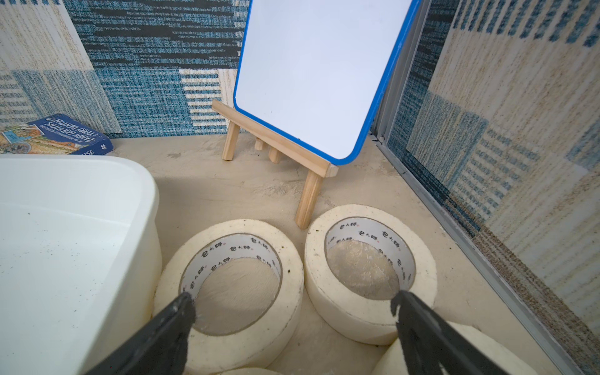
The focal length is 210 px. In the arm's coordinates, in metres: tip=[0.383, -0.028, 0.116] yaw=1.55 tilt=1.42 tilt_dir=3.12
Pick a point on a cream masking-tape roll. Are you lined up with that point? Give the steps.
Cream masking-tape roll: pixel (505, 358)
Going straight down, the gripper lands: below the image
Gap right in the image ≈ 0.137 m
Gap up in the image ≈ 0.004 m
Image right, in the arm's axes = (cos(yaw), sin(yaw)) = (cos(1.55), sin(1.55)) = (0.021, 1.000)
Image up, in the arm's axes = (-sin(yaw), cos(yaw)) = (-1.000, 0.021)
Move = gap right × image right + gap up × image up = 0.137 × (0.021, 1.000) + 0.004 × (-1.000, 0.021) = (-0.001, 0.137) m
Goal = tip + move = (0.383, -0.028) + (-0.001, 0.137) = (0.382, 0.109) m
Distance to move = √((-0.001)² + 0.137²) = 0.137 m
Lined up (within 0.02 m)? 0.137 ≥ 0.02, so no
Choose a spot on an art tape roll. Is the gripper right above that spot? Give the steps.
Art tape roll: pixel (236, 238)
Going straight down, the gripper lands: below the image
Gap right in the image ≈ -0.059 m
Gap up in the image ≈ 0.091 m
Image right, in the arm's axes = (cos(yaw), sin(yaw)) = (cos(1.55), sin(1.55)) = (0.021, 1.000)
Image up, in the arm's axes = (-sin(yaw), cos(yaw)) = (-1.000, 0.021)
Move = gap right × image right + gap up × image up = -0.059 × (0.021, 1.000) + 0.091 × (-1.000, 0.021) = (-0.092, -0.057) m
Goal = tip + move = (0.383, -0.028) + (-0.092, -0.057) = (0.291, -0.085) m
Distance to move = √((-0.092)² + (-0.057)²) = 0.108 m
Lined up (within 0.02 m)? 0.108 ≥ 0.02, so no
